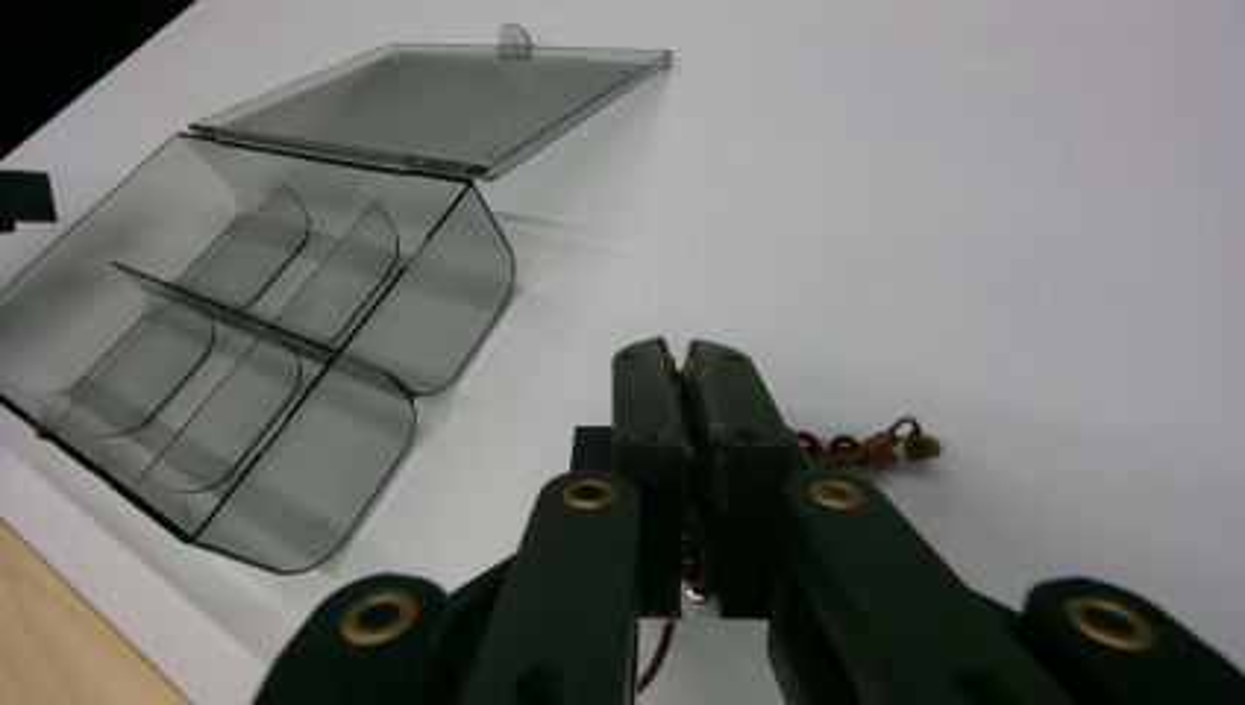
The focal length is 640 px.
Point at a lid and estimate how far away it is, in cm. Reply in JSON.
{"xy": [503, 104], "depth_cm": 29.2}
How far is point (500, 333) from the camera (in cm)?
21.8
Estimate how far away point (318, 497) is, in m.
0.174
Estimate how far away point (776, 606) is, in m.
0.073
